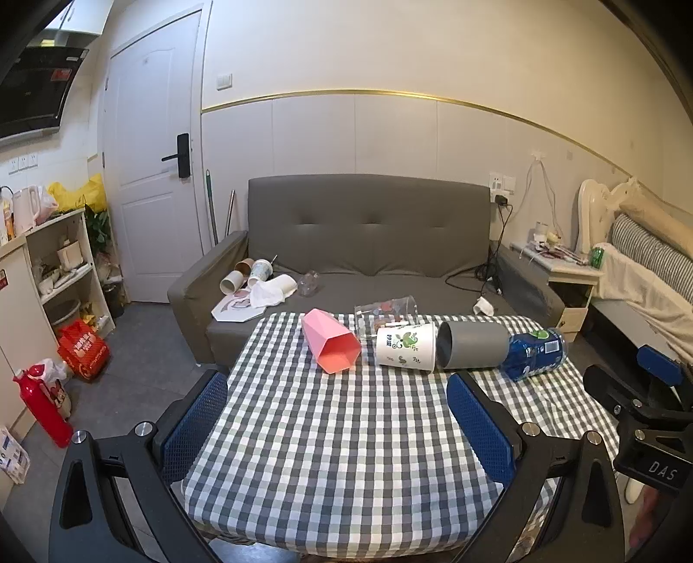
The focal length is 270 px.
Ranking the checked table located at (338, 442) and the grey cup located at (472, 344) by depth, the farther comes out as the grey cup.
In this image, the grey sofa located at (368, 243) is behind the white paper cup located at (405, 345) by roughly 82.8 cm.
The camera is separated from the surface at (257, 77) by 95.0 cm.
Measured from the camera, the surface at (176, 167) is 117.3 cm away.
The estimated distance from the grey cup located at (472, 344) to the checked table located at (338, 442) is 22.1 cm.
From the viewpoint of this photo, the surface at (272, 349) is 41.7 cm away.
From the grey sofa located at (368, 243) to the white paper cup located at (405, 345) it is 88.5 cm.
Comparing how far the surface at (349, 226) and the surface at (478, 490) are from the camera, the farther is the surface at (349, 226).
